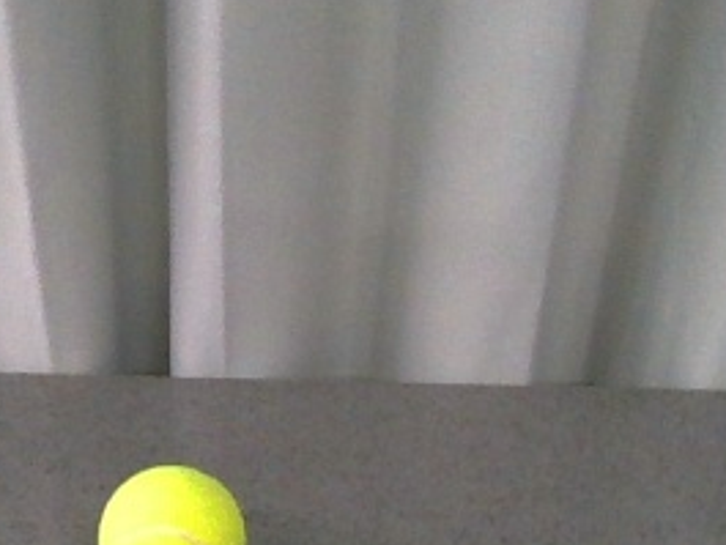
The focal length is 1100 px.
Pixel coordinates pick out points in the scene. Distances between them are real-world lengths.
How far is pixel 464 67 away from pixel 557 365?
226 millimetres

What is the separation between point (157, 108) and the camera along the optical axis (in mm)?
661

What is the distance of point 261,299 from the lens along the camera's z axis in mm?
698

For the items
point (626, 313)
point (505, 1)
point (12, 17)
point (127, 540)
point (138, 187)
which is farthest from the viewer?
point (626, 313)

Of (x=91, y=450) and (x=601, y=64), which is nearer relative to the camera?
(x=91, y=450)

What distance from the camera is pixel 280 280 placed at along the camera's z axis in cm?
69.9

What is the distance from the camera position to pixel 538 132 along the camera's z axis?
657mm

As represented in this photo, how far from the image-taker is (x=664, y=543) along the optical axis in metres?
0.582

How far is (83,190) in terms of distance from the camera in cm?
65.3

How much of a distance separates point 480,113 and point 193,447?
0.843ft

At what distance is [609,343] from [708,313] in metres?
0.068

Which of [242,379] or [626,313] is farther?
[626,313]

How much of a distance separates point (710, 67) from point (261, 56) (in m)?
0.267

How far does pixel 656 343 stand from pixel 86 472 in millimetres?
399

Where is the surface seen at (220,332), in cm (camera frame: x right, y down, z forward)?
(-9.2, 3.9, 69.7)

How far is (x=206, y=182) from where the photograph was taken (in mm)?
653

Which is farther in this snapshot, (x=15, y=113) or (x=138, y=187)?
(x=138, y=187)

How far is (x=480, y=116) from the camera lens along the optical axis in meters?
0.663

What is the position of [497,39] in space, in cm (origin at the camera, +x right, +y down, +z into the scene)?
(7.3, -12.9, 64.2)

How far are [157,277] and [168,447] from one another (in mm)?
133

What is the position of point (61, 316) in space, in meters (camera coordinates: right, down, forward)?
(-0.190, 0.027, 0.675)

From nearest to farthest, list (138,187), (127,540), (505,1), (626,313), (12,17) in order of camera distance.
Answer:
(127,540), (12,17), (505,1), (138,187), (626,313)

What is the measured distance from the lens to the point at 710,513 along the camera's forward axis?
613mm
